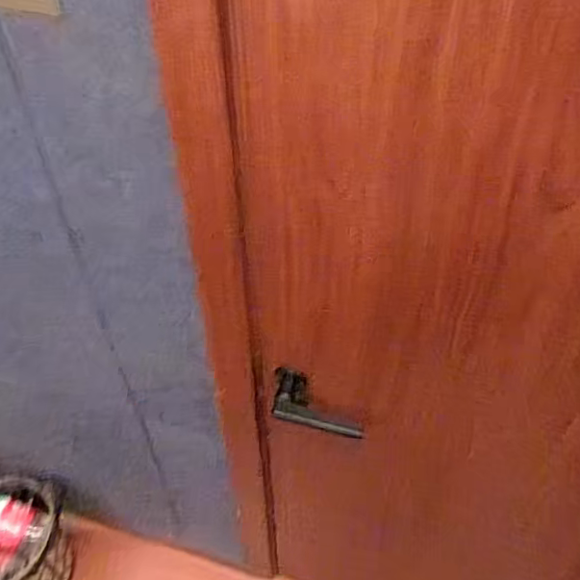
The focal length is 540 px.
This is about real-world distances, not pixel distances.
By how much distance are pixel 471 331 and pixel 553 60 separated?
0.350 m

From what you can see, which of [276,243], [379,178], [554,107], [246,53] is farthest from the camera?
[276,243]

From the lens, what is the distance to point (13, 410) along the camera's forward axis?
4.578 ft

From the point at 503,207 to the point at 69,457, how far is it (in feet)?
4.300

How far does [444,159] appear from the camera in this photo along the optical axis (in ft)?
1.598

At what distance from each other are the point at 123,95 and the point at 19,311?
88.3 centimetres

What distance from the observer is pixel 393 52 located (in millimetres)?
428

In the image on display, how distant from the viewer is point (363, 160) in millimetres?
519

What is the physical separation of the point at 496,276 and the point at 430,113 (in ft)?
0.674

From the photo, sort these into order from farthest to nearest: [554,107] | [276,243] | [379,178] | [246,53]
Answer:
[276,243] > [379,178] > [246,53] > [554,107]

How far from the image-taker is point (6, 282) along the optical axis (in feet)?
3.994

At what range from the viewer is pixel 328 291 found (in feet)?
2.213

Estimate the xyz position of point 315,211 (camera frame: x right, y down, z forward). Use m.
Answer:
(0.029, -0.091, 0.585)

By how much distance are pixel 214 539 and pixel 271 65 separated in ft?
4.244

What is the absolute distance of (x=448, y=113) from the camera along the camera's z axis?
45.1 centimetres

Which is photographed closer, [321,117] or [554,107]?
[554,107]

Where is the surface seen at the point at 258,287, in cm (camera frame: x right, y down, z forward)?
(-3.9, -1.1, 71.3)

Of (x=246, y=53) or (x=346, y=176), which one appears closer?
(x=246, y=53)

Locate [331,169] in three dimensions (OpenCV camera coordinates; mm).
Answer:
(43, -127, 539)

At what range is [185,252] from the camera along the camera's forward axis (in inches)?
26.86

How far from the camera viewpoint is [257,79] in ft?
1.582

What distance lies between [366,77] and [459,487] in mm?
1081
